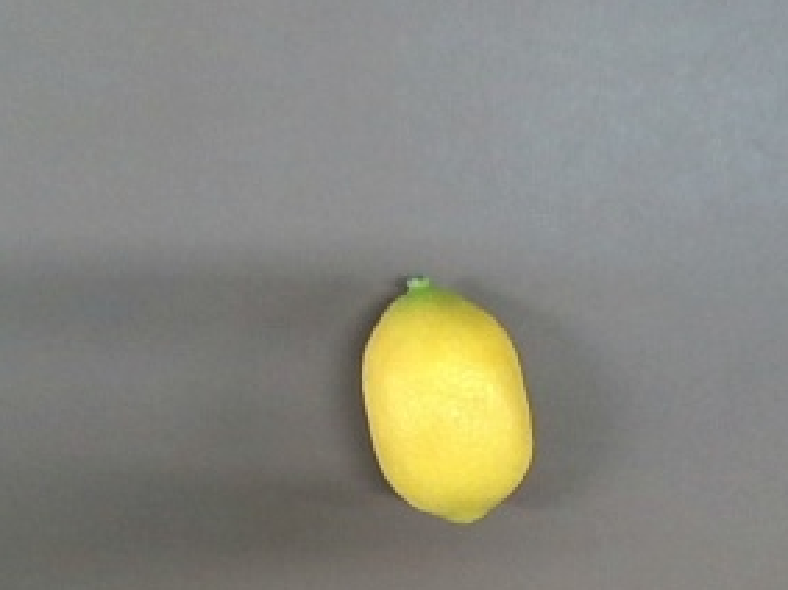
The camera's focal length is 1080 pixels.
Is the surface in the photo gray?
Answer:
Yes, it's gray.
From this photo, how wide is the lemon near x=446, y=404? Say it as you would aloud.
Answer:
Six centimetres
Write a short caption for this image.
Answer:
Lone lemon on a gray surface
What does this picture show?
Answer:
A single yellow lemon with a green stem end lies on a plain gray surface, with soft shadows around it.
